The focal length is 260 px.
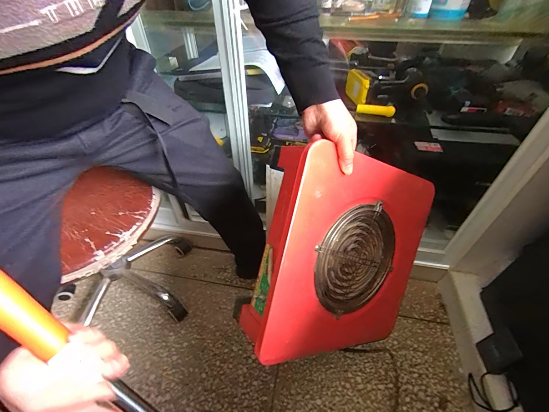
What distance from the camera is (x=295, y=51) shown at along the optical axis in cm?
36.6

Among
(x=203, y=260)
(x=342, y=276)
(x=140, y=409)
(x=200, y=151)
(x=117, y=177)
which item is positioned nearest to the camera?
(x=140, y=409)

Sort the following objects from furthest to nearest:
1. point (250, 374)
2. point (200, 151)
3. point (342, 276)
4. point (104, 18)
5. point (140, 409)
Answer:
point (250, 374)
point (200, 151)
point (342, 276)
point (140, 409)
point (104, 18)

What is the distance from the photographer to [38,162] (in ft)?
1.279

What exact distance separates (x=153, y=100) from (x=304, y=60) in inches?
11.36

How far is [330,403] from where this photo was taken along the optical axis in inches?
27.53

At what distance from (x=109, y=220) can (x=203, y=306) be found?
459 mm

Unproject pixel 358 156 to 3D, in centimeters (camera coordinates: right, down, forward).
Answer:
(14.3, -8.5, 44.0)

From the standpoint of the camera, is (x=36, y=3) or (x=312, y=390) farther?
(x=312, y=390)

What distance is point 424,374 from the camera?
76.0cm

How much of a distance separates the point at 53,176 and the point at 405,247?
0.685 metres

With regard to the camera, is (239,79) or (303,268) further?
(239,79)

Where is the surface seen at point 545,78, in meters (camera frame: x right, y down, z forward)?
(0.814, -0.384, 0.777)

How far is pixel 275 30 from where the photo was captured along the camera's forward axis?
1.196 ft

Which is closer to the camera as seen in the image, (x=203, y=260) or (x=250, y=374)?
(x=250, y=374)

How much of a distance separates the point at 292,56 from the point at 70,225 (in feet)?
1.892

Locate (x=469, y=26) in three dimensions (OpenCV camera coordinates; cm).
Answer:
(46.4, -42.8, 61.5)

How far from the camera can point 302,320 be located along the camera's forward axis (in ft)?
1.501

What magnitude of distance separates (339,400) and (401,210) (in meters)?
0.551

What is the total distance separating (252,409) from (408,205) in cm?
65.6

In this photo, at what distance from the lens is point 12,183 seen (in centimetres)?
37.5

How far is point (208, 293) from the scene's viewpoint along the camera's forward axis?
36.45 inches

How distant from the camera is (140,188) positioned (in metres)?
0.658
